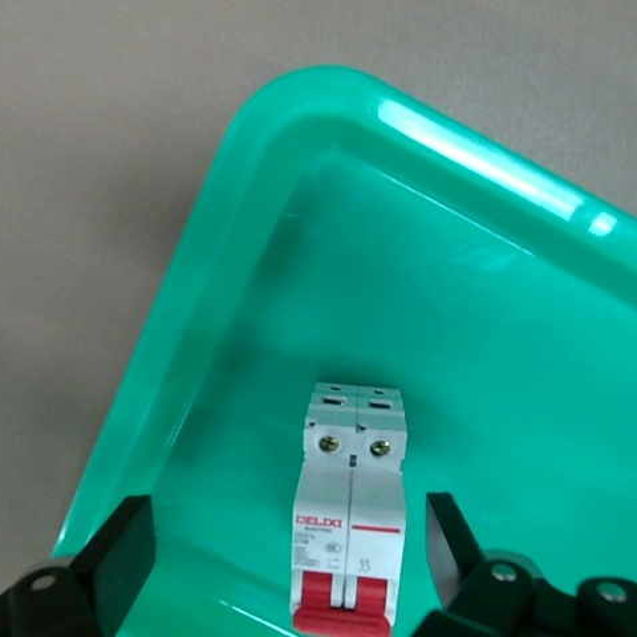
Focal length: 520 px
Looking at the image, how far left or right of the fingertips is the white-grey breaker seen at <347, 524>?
I'd say 0.018 m to the right.
